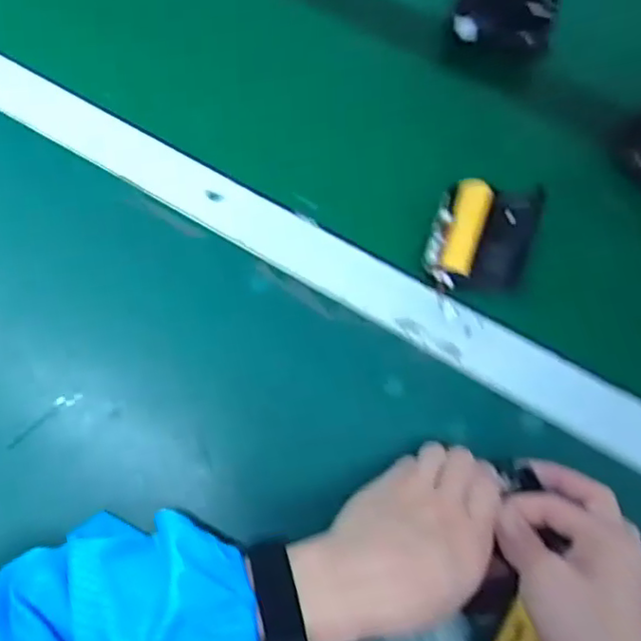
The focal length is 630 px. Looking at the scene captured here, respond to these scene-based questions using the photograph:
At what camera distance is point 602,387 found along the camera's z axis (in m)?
0.481

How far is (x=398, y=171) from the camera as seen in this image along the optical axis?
2.012 feet

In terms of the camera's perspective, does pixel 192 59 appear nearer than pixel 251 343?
No

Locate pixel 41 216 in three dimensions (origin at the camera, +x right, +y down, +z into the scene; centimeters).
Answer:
(-23.2, -8.7, 48.8)

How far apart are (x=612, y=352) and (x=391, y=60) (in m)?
0.332

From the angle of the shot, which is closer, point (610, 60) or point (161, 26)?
point (161, 26)

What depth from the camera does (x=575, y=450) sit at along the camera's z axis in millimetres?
491

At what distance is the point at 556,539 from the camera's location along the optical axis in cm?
40.5

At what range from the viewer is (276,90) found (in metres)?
0.633

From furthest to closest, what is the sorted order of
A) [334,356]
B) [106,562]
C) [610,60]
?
[610,60], [334,356], [106,562]

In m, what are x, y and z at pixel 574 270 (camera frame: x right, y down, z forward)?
(0.230, -0.051, 0.639)

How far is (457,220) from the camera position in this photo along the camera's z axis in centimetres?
48.2

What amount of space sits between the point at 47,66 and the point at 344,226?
0.357 m

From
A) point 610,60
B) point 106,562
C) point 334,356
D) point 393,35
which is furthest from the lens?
point 610,60

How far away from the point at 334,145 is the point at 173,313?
25.3cm

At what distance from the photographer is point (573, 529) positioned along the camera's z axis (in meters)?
0.394

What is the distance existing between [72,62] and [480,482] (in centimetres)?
55.2

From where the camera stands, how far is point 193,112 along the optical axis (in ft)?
2.098

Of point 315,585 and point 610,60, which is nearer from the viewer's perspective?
point 315,585

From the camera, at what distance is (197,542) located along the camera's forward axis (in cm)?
34.5

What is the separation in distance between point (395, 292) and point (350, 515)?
22.8cm

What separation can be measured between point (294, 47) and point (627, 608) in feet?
1.695

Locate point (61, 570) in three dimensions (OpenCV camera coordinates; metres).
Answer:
(-0.139, 0.132, 0.328)
